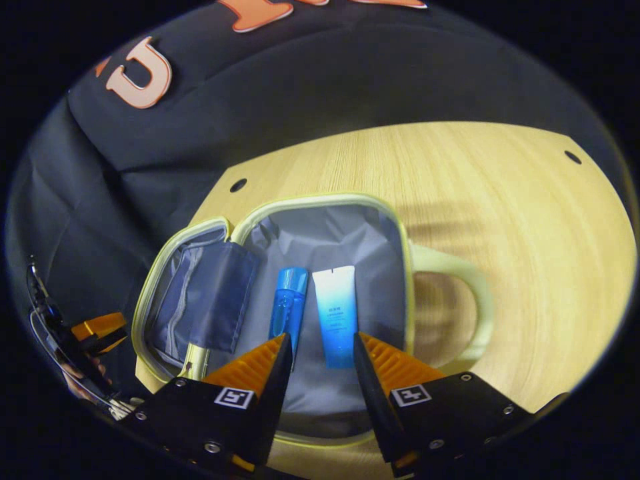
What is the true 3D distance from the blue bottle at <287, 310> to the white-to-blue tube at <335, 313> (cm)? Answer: Around 5.2 cm
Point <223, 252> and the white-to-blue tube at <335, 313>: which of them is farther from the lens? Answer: Point <223, 252>
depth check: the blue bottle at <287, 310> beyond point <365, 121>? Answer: No
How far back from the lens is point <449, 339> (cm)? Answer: Around 16.4 cm
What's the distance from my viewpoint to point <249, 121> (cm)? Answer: Around 39.2 cm
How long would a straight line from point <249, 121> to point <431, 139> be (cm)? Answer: Around 38.5 cm
